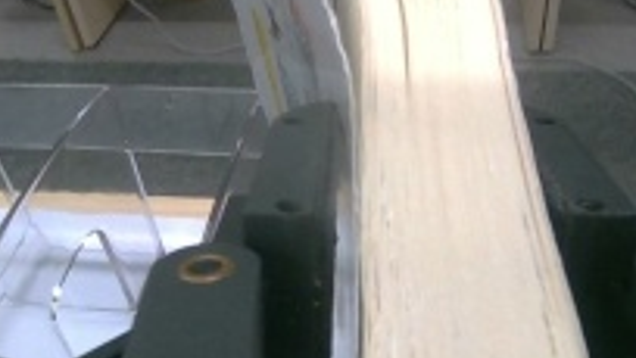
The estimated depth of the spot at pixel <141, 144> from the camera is 34.0 centimetres.
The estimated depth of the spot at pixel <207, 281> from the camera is 6.8 centimetres.
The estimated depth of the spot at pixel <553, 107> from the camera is 147.7 centimetres.
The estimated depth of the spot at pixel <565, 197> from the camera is 7.6 centimetres.
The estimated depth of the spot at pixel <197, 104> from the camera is 31.9 centimetres.
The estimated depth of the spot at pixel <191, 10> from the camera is 190.7 centimetres.
